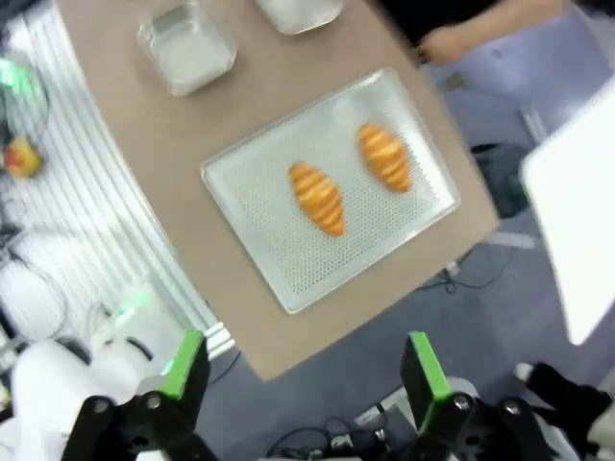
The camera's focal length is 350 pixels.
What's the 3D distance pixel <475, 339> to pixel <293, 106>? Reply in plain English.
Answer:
Pixel <475, 339> and pixel <293, 106> sit about 5.6 feet from each other.
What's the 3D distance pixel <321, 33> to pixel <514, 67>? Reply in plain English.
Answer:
Pixel <321, 33> and pixel <514, 67> sit about 5.8 feet from each other.
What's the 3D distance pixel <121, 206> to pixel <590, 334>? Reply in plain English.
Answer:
Pixel <121, 206> and pixel <590, 334> sit about 10.0 feet from each other.
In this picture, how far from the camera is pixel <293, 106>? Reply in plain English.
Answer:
The camera's distance to pixel <293, 106> comes out to 2.0 feet.
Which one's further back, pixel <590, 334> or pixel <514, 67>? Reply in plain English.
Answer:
Of pixel <590, 334> and pixel <514, 67>, the one farther from the camera is pixel <590, 334>.
